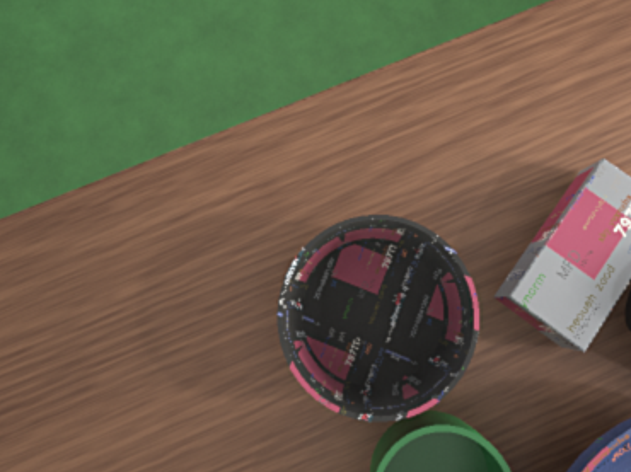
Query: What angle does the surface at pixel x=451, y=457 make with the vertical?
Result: Approx. 90 deg
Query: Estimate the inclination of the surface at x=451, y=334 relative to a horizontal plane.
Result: Approx. 82 deg
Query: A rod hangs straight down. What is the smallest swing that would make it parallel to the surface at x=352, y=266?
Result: Approx. 90 deg
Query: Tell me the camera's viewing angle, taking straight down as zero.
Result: Approx. 7 deg
